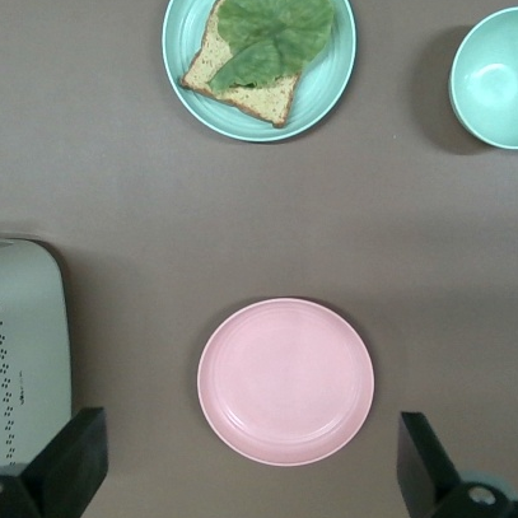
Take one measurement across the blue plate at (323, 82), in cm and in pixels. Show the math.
True size ≈ 19.8 cm
Opposite edges: (163, 41), (355, 41)
Size in pixels = 355 - 163 = 192 px
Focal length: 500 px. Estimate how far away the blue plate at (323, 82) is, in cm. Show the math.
Distance = focal length × true size / size in pixels = 500 × 19.8 / 192 = 51.6 cm
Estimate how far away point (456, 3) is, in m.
0.518
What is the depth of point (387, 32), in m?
0.522
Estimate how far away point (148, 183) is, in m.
0.546
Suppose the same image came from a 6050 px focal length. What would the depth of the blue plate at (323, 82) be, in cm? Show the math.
Distance = focal length × true size / size in pixels = 6050 × 19.8 / 192 = 623.9 cm
